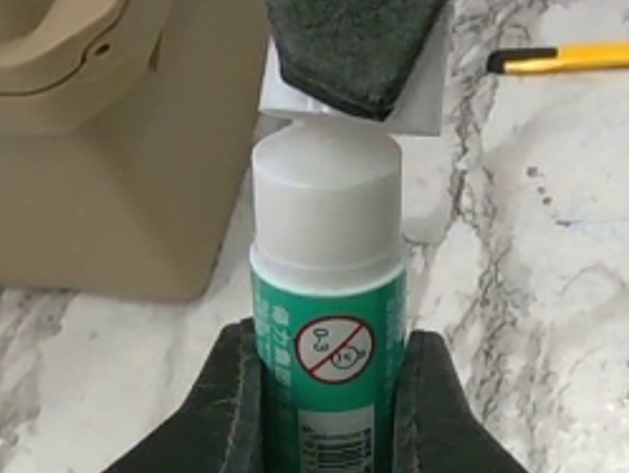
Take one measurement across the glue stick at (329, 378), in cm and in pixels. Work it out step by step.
True size: about 1.6 cm
Edge pixels: (266, 378), (397, 378)
Size in pixels = 397 - 266 = 131 px
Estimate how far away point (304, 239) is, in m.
0.112
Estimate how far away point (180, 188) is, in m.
0.447
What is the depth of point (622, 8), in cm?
56.1
